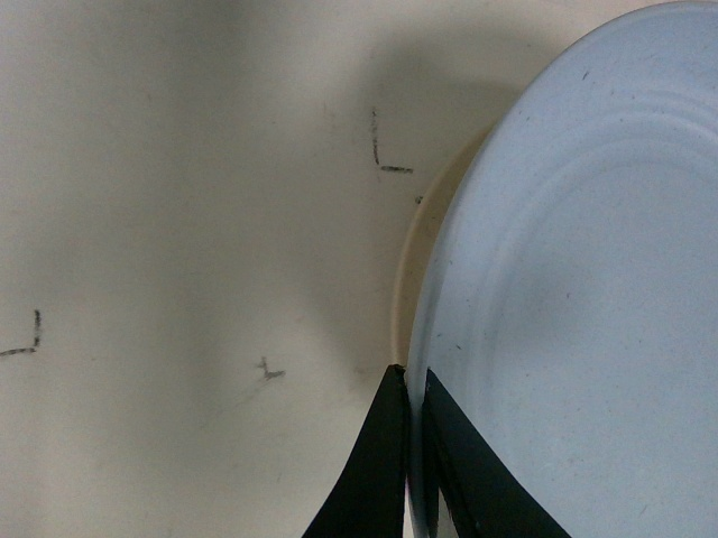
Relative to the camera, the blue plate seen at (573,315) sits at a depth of 0.13 m.
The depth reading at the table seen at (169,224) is 0.17 m.
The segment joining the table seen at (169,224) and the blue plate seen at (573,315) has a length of 0.15 m.
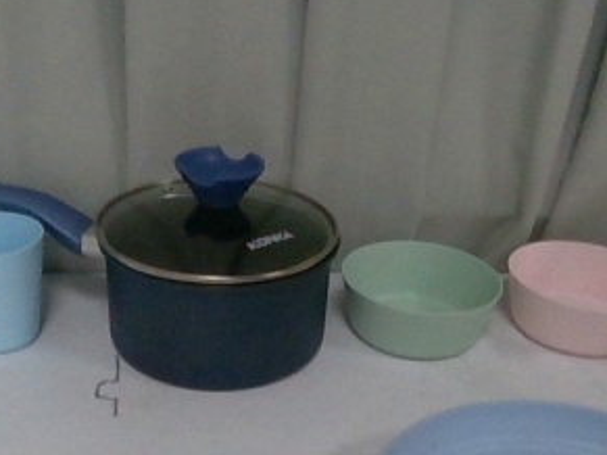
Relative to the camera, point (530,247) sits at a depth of 0.70 m.
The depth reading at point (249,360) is 0.55 m.
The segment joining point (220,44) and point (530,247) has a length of 0.30 m.
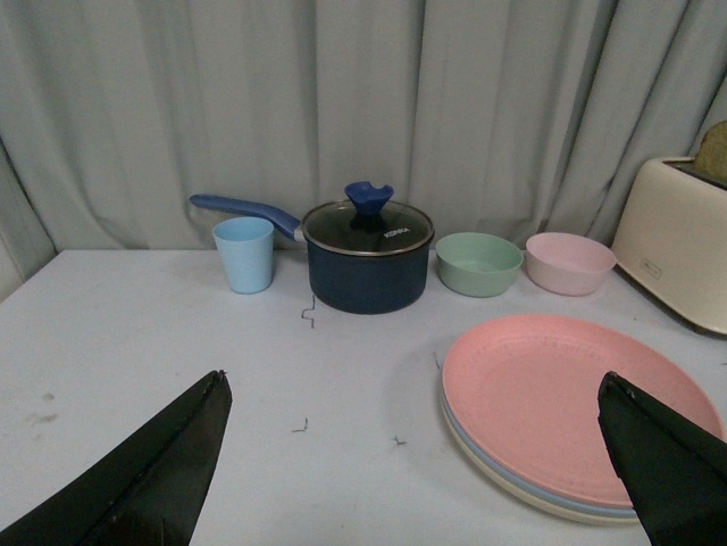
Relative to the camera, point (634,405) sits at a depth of 0.09 m.
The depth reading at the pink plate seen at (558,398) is 0.43 m.
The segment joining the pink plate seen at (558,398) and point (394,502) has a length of 0.19 m.
